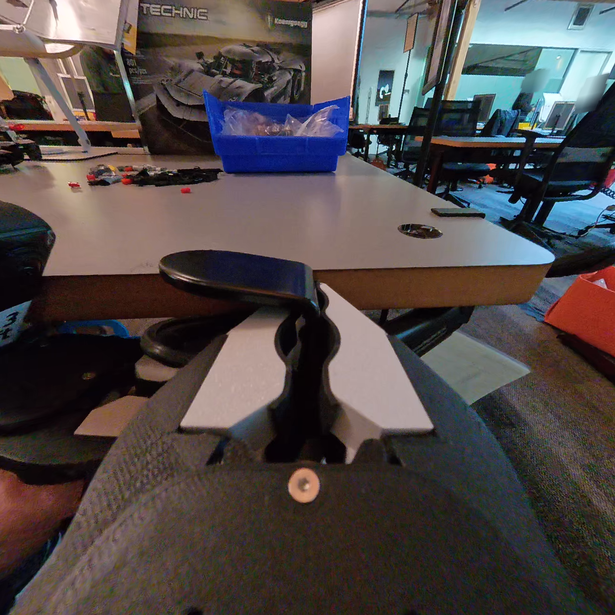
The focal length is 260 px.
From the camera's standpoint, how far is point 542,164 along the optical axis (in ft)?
6.348

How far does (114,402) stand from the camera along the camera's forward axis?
13.3 centimetres

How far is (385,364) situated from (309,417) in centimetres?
5.7

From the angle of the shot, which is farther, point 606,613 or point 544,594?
point 606,613

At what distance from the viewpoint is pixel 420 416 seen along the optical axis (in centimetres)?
6.6

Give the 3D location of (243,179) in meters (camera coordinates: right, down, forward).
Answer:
(-0.094, -0.189, 0.380)

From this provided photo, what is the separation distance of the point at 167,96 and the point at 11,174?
1.116ft

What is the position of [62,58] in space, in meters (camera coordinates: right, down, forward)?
(-0.411, -0.418, 0.432)

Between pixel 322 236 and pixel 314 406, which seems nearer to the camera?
pixel 314 406

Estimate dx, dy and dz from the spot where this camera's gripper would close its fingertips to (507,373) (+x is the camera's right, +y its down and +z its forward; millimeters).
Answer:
(354, 132, 305)

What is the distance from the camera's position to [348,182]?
0.376 metres

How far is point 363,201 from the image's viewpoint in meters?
0.289

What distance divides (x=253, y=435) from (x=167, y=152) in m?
0.744

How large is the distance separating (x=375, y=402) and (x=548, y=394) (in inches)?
51.89

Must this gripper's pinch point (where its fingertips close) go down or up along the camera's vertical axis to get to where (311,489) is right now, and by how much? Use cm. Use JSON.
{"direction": "down", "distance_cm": 5.1}

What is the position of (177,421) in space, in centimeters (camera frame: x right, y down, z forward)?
(-3.3, 2.9, 6.5)

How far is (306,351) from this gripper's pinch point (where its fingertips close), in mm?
48

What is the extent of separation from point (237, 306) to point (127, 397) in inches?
2.98

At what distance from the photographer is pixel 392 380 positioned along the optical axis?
0.250 ft

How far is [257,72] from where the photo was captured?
1.826 ft

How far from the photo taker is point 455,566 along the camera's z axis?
0.132ft

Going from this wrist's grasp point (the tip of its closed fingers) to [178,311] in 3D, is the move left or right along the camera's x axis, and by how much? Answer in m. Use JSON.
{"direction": "left", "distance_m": 0.081}

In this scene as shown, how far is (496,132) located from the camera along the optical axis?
3506mm

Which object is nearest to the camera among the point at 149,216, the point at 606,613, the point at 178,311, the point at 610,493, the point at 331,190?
the point at 178,311

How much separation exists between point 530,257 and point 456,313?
0.057 metres

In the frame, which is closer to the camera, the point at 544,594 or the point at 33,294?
the point at 544,594

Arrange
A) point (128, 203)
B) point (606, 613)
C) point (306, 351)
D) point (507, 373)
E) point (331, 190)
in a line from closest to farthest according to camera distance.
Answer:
point (306, 351), point (128, 203), point (331, 190), point (507, 373), point (606, 613)
